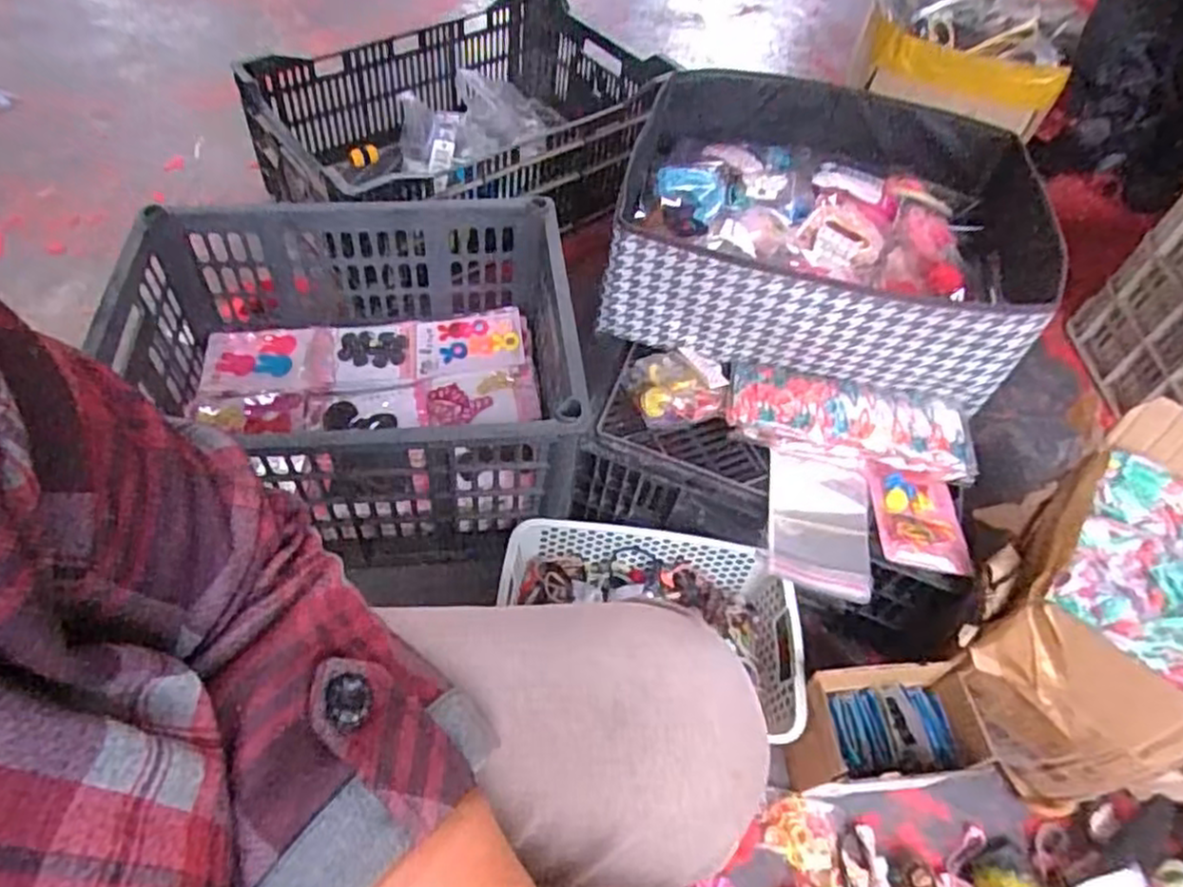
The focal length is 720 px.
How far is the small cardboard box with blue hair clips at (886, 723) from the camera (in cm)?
68.3
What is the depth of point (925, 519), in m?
0.68
